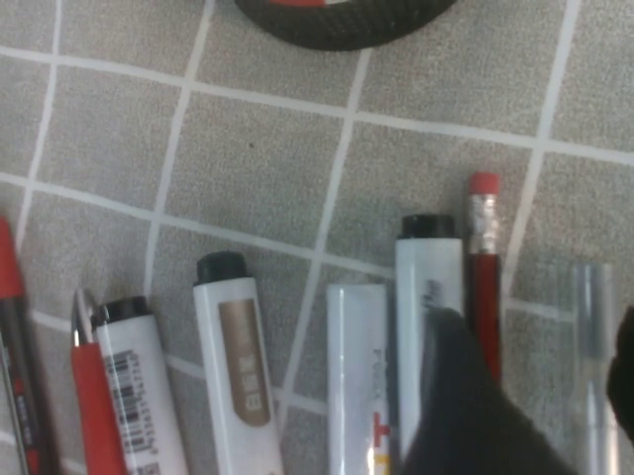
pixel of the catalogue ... Not in this picture.
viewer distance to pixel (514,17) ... 0.152 meters.
